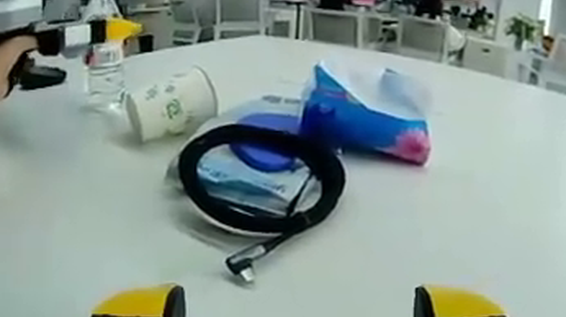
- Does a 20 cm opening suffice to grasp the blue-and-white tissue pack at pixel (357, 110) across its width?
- Yes.
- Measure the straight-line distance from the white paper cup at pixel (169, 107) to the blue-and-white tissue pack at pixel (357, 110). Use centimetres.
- About 19.6 cm.
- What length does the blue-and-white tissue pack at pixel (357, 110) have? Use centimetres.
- About 12.6 cm.
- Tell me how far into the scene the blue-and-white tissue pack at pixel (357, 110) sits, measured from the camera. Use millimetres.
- About 342 mm.
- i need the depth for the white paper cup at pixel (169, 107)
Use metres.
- About 0.351 m.
